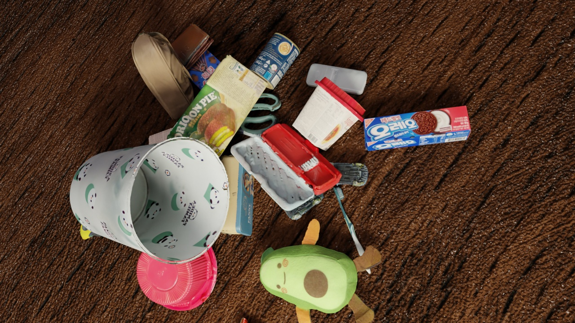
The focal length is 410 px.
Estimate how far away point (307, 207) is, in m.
0.87
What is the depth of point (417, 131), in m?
0.82
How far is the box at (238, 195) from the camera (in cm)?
89.8
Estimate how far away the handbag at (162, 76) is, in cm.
96.3
